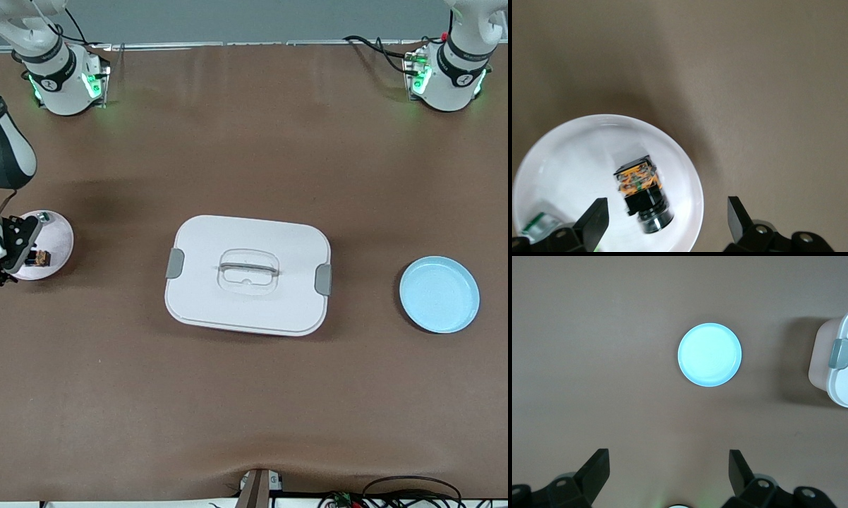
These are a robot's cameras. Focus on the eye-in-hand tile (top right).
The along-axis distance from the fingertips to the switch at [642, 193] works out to 2.2cm.
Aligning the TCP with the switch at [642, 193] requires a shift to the left.
